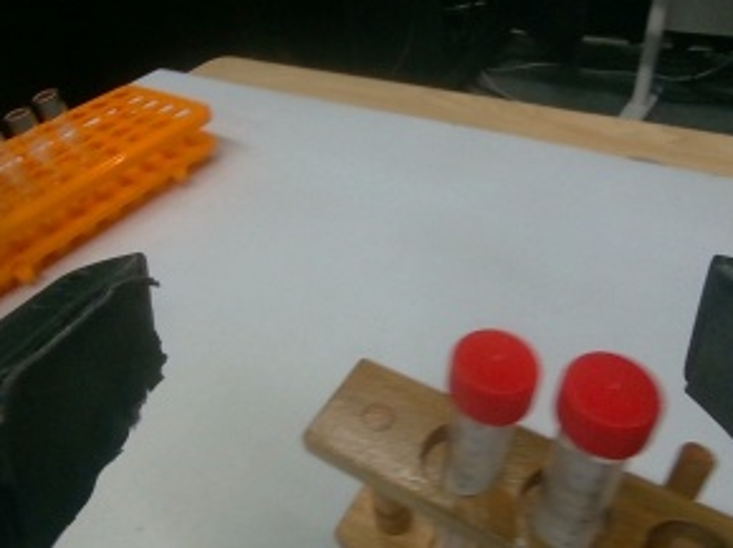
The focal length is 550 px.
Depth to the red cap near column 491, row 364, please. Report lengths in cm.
Estimated at 12.4 cm.
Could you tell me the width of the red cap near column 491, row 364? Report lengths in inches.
Something like 0.7 in.
